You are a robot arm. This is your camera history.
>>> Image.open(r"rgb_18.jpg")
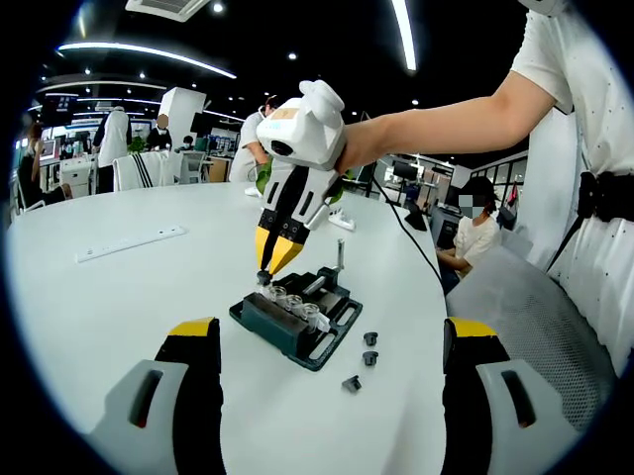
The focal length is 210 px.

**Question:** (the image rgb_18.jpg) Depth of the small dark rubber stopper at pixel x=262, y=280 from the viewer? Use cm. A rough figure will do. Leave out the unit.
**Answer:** 23

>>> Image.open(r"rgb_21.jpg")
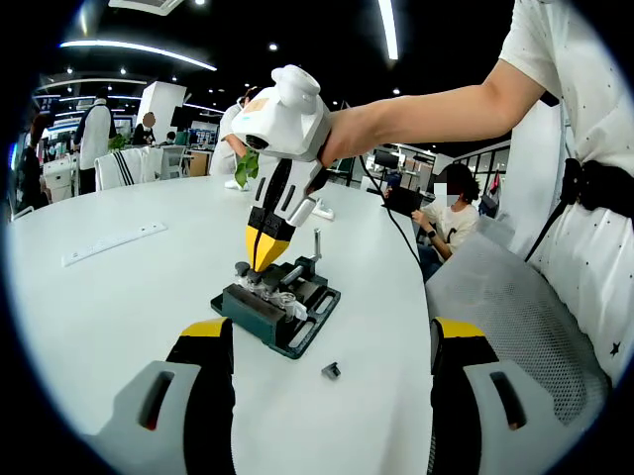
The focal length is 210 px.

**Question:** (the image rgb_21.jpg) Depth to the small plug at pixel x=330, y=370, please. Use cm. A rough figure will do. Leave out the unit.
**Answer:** 18

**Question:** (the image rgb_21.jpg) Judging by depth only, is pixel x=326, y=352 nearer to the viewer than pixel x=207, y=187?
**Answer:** yes

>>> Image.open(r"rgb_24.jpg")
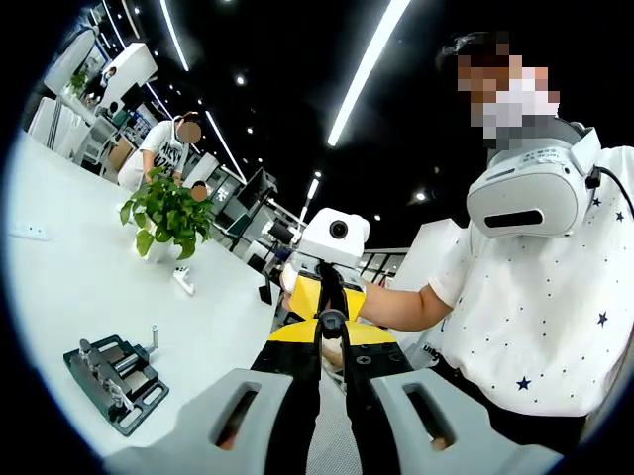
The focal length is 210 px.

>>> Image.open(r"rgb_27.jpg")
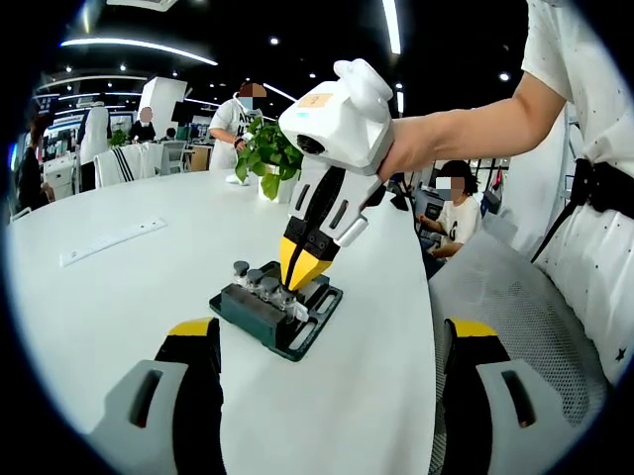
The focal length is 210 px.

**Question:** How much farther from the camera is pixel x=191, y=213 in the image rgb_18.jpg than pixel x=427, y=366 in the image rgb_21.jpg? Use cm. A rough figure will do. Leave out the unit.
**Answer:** 34

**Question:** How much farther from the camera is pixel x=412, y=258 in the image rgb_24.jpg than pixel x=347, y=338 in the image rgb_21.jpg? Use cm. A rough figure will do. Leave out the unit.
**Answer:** 262

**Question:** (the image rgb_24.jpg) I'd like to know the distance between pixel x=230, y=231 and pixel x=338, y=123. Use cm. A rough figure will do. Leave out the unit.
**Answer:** 156

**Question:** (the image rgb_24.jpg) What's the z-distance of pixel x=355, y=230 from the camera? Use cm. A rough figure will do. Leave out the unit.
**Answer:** 25

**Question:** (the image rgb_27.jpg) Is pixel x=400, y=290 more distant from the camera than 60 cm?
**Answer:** no

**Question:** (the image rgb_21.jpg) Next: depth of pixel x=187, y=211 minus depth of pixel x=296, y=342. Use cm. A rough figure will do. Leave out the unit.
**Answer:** 30

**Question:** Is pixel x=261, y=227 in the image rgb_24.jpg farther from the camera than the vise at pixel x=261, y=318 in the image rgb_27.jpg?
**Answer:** yes

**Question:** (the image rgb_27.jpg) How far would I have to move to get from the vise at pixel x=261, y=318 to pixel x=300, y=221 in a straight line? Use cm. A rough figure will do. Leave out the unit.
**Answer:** 10

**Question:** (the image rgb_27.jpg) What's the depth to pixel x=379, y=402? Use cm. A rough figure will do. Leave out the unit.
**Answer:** 15

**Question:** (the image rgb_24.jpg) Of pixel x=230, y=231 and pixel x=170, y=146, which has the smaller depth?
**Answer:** pixel x=170, y=146

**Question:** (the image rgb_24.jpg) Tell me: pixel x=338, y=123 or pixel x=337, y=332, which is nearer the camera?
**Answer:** pixel x=337, y=332

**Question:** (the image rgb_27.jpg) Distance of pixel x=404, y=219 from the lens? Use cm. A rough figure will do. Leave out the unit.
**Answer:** 93

